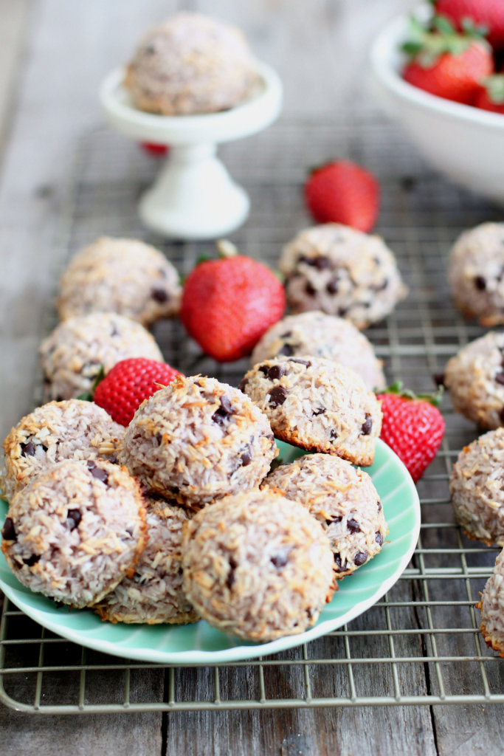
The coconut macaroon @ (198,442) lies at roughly 32.9 centimetres from the camera.
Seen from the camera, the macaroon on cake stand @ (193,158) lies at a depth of 51.3 centimetres.
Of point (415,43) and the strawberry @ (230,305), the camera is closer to the strawberry @ (230,305).
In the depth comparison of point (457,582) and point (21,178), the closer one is point (457,582).
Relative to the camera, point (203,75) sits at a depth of 46.8 centimetres.
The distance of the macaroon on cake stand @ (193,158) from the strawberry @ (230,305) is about 11.2 centimetres.
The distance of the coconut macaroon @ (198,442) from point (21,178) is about 28.4 centimetres.
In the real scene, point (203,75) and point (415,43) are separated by 10.4 centimetres, point to point.
